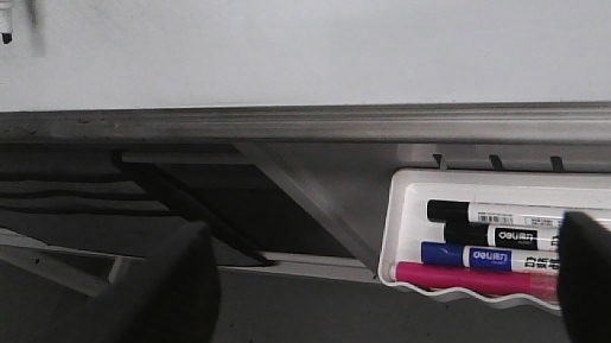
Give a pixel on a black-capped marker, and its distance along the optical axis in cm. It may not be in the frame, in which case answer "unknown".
(534, 214), 40 cm
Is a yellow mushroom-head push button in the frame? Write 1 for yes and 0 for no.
0
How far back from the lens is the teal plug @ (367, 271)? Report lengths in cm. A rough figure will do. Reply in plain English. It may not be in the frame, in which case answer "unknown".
unknown
